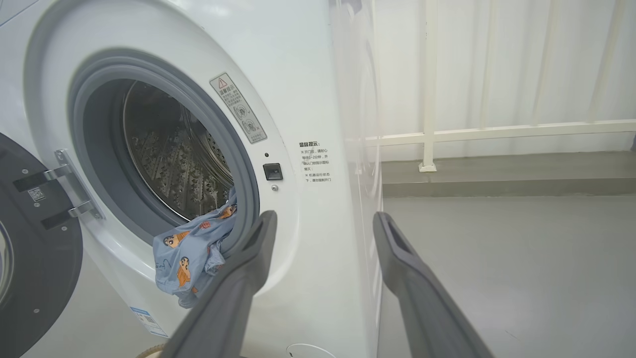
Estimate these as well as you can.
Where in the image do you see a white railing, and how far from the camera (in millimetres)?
(497,131), 996 mm
